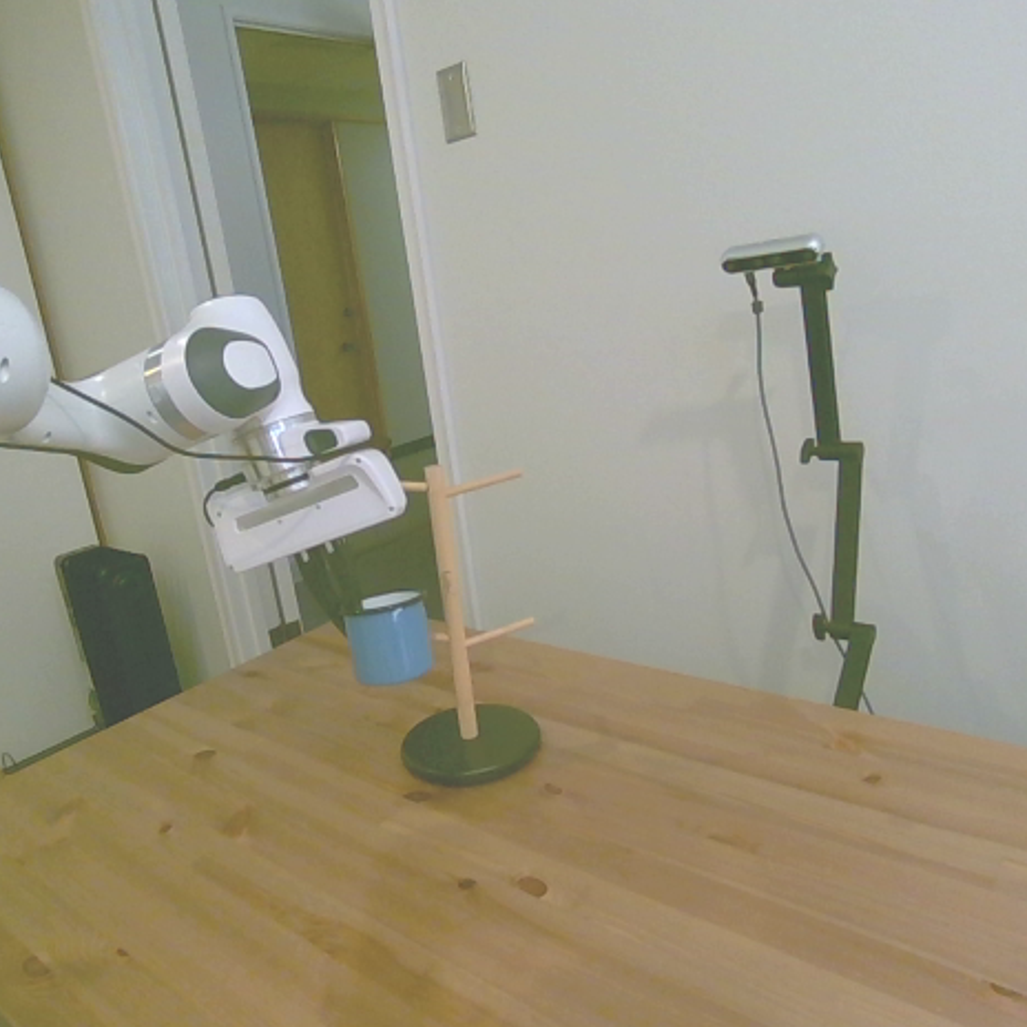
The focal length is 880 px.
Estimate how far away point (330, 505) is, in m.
0.856
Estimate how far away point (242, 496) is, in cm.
87.6
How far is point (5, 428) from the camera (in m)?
0.584
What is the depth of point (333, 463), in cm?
83.7
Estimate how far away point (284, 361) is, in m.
0.846
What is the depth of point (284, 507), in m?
0.870
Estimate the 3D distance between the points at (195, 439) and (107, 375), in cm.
9.8
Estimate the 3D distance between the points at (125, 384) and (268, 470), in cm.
14.8
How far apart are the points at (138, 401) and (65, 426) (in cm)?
6.1
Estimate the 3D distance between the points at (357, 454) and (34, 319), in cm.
31.6
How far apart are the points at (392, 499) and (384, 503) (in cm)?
1.0
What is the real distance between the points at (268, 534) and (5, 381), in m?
0.352
